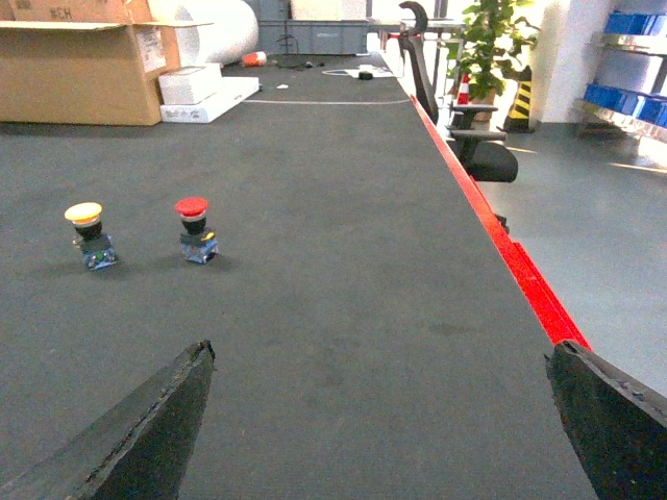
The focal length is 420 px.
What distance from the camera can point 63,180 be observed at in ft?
2.637

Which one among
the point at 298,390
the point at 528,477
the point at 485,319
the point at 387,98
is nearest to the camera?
the point at 528,477

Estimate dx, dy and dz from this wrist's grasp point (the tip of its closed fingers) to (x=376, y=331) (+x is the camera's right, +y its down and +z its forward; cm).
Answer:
(3.0, 5.3, 33.5)

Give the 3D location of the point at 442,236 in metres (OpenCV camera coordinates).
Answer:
(0.154, -0.034, 0.626)

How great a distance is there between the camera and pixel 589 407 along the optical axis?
0.085 metres

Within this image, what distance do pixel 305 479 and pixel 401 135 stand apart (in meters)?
0.947

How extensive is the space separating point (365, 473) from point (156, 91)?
3.856ft

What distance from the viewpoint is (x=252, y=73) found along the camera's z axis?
2.029 meters

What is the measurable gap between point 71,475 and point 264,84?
6.183 ft

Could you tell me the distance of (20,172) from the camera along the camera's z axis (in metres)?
0.843

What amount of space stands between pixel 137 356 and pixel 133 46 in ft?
3.156

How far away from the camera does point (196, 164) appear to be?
2.940ft

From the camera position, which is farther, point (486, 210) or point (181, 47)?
point (181, 47)

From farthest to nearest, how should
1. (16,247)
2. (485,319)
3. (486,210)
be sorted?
(486,210)
(16,247)
(485,319)

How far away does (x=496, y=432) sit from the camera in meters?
0.336

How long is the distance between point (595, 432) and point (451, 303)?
401 mm

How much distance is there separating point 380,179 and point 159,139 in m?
0.591

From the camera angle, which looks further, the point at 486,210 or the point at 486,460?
the point at 486,210

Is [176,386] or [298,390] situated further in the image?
[298,390]

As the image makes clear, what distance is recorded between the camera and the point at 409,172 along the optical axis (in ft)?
2.848

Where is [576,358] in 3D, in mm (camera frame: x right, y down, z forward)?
(50, 21, 87)

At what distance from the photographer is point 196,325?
0.441 m

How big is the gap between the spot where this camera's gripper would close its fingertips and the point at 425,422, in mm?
274

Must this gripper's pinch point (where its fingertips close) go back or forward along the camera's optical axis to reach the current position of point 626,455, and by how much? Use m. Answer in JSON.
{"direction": "back", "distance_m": 0.026}

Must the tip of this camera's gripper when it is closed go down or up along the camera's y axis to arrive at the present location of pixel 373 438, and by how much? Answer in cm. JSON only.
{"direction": "down", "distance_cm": 11.9}

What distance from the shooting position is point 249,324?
0.443 m

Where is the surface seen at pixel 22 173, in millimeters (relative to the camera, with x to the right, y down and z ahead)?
(-636, -174, 837)
